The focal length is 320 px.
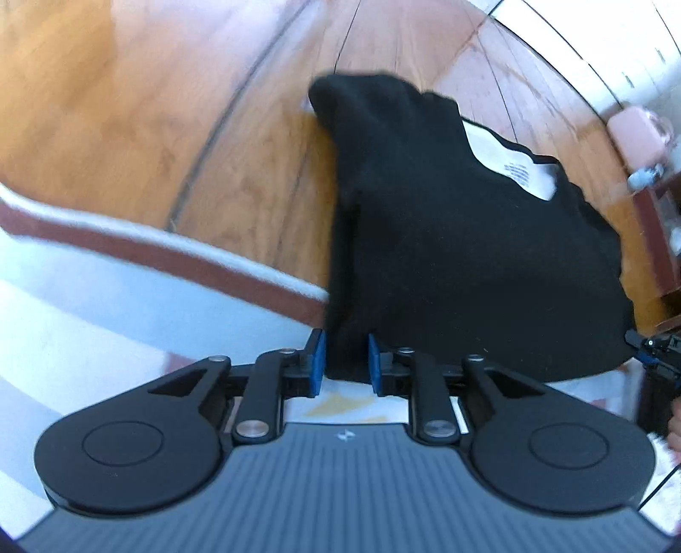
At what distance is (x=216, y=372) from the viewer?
92 mm

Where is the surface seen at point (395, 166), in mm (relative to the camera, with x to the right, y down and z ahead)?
(36, -80, 214)

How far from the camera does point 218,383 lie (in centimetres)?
8.9

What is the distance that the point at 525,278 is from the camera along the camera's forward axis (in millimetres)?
227

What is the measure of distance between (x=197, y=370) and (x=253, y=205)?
0.396 feet

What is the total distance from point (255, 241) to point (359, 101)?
13.5 centimetres

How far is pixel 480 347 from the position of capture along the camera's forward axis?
0.204 m

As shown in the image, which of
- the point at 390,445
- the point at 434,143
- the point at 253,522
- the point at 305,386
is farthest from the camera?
the point at 434,143

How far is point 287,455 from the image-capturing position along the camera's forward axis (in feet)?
0.198

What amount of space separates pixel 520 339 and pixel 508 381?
15.5 cm

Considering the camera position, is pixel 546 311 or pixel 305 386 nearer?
pixel 305 386

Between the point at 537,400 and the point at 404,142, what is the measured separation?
0.690ft

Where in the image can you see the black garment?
(447, 234)

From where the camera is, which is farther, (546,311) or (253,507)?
(546,311)

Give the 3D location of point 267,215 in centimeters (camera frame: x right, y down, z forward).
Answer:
(-4.7, -4.0, 18.9)

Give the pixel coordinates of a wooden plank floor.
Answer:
(127,127)

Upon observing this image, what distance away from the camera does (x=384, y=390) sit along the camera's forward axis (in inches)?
4.25

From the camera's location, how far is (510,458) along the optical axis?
53mm

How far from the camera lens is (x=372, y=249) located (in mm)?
191
